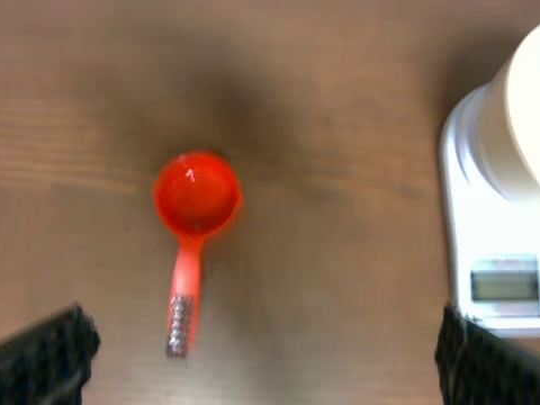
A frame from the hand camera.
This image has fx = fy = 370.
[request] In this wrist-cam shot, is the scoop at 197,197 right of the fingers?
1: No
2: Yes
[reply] 1
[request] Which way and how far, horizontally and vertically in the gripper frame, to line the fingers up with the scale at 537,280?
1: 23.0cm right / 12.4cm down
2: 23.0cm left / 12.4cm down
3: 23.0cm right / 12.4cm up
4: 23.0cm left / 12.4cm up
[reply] 1
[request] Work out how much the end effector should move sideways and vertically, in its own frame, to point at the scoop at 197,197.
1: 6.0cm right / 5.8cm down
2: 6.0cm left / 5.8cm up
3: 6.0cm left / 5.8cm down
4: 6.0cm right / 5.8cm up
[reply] 3
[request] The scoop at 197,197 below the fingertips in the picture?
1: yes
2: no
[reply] 2
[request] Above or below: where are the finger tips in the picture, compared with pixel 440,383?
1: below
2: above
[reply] 2
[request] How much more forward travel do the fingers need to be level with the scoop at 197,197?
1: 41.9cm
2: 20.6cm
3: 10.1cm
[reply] 2
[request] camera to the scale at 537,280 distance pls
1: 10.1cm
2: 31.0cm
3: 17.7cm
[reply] 2
